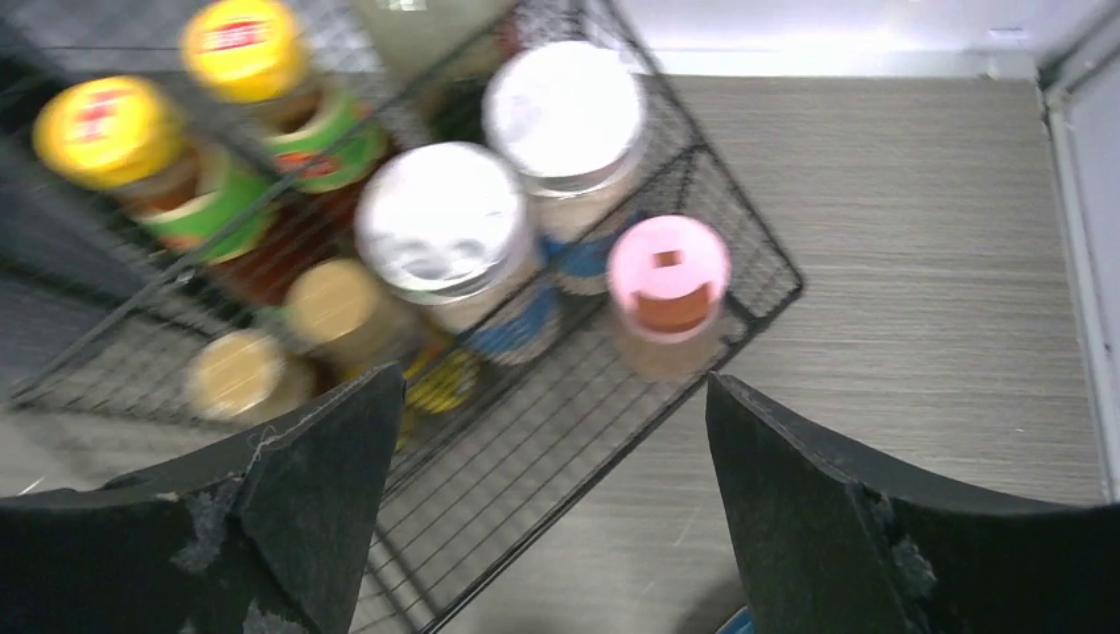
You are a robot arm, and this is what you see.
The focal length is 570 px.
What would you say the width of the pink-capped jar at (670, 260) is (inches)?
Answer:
1.8 in
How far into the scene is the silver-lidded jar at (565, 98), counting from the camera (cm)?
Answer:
20.7 cm
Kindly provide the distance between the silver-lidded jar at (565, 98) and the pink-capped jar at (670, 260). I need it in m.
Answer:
0.074 m
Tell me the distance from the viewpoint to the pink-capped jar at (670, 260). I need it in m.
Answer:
0.230 m
